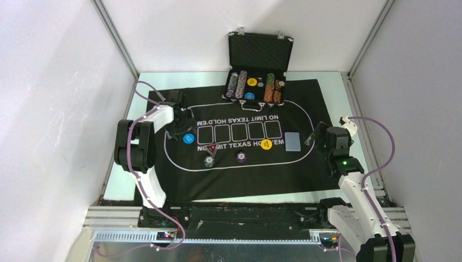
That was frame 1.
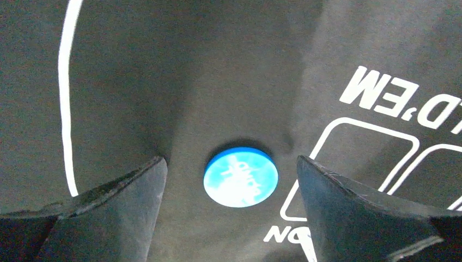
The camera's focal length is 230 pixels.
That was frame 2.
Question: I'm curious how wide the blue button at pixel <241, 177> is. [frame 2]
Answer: 5.0 centimeters

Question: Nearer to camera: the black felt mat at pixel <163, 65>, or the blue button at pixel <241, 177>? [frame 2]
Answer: the black felt mat

